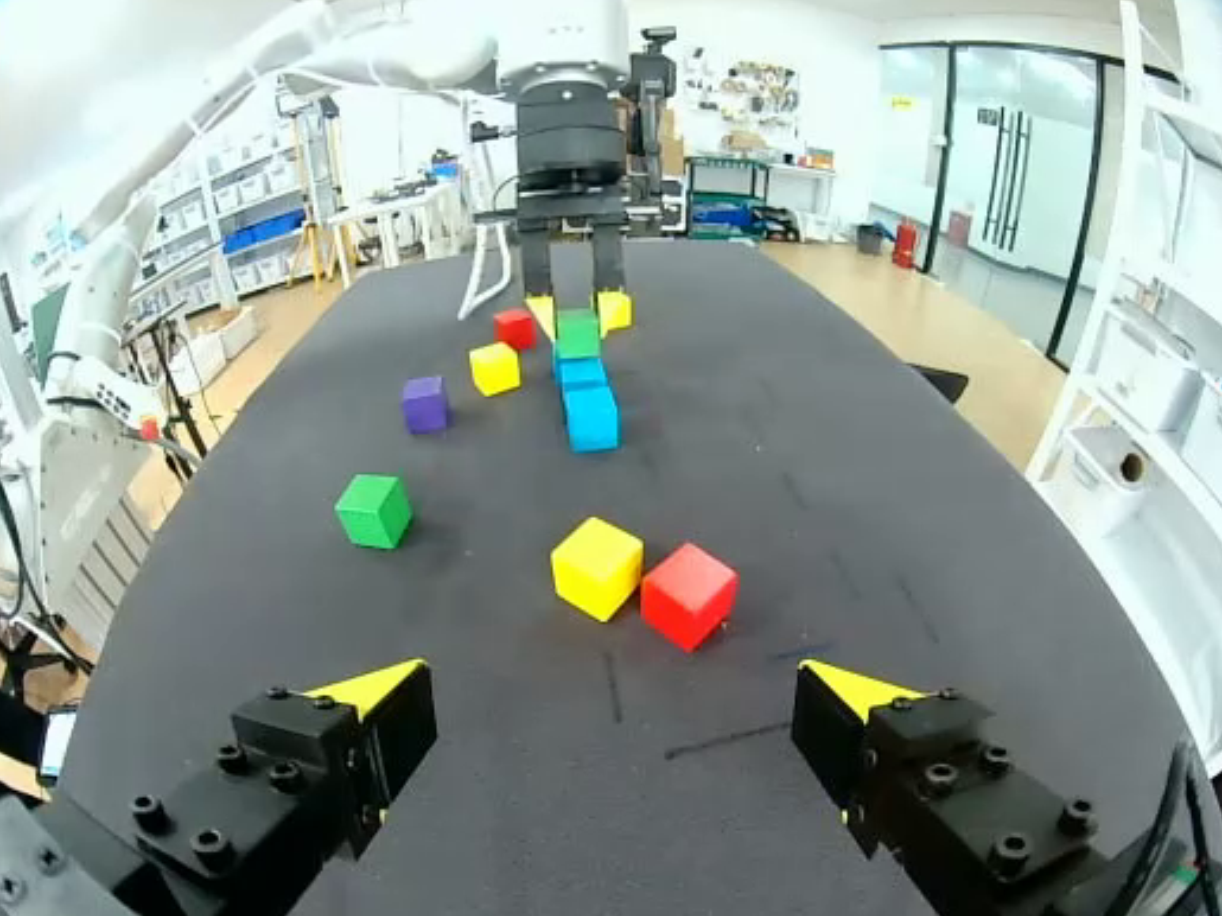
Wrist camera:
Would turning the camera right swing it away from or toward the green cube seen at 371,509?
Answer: away from
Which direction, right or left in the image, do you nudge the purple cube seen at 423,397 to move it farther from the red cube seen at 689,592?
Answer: left
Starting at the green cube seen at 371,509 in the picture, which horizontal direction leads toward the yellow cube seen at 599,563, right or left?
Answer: right
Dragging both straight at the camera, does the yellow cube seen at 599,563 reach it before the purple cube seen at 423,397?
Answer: yes
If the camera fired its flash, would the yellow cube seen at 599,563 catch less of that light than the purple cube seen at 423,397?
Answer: no
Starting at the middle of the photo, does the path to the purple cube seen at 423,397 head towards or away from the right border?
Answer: away from
